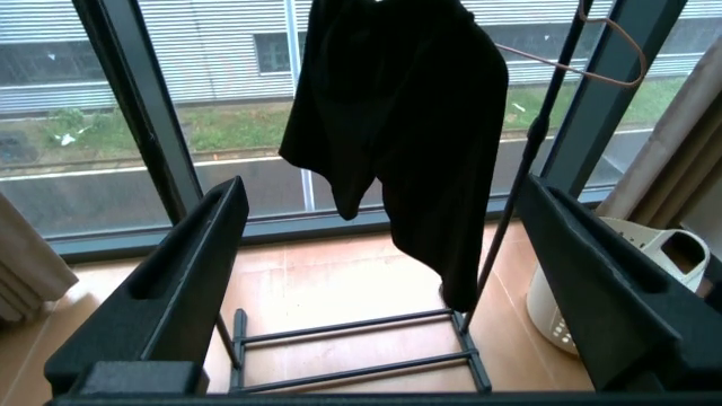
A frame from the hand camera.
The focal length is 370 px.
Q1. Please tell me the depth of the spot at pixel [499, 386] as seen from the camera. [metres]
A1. 1.14 meters

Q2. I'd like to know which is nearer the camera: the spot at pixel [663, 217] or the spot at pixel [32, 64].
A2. The spot at pixel [32, 64]

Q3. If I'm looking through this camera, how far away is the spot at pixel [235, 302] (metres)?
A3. 1.36 meters

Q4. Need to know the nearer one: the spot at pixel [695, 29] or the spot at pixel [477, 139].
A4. The spot at pixel [477, 139]

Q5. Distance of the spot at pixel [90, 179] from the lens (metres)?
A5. 1.33 meters

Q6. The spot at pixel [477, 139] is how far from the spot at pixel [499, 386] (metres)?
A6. 0.96 meters

